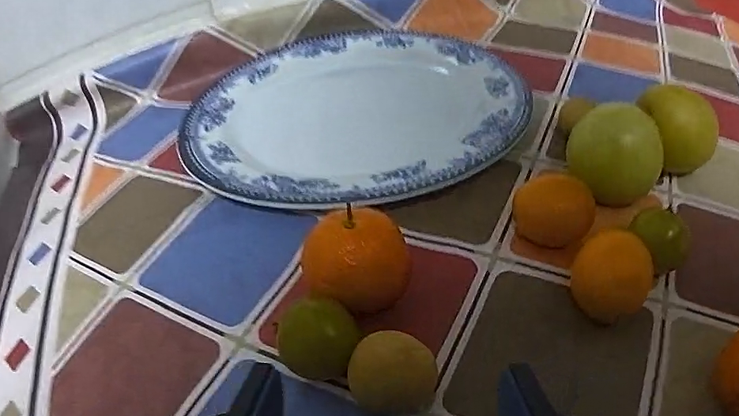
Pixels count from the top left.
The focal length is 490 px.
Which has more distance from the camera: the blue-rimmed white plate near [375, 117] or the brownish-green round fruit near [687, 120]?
The blue-rimmed white plate.
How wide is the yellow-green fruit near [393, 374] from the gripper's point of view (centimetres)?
It measures about 2.8 centimetres.
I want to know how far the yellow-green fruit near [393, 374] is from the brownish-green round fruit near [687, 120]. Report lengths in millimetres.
They're about 193 millimetres apart.
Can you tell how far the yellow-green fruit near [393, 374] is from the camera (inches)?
It's 5.8 inches away.
